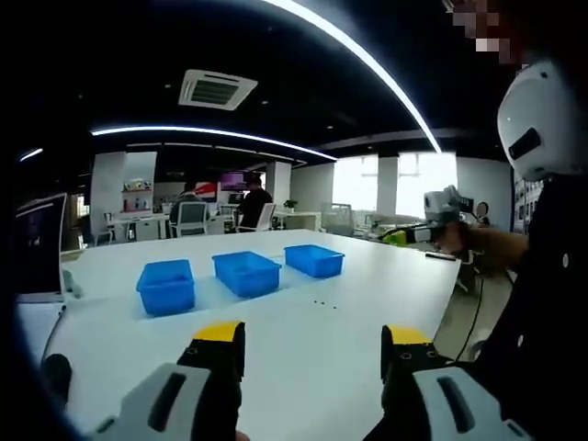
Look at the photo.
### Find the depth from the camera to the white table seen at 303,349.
0.2 m

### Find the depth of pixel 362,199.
4.4 m

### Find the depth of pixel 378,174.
4.1 m

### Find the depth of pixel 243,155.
4.5 m

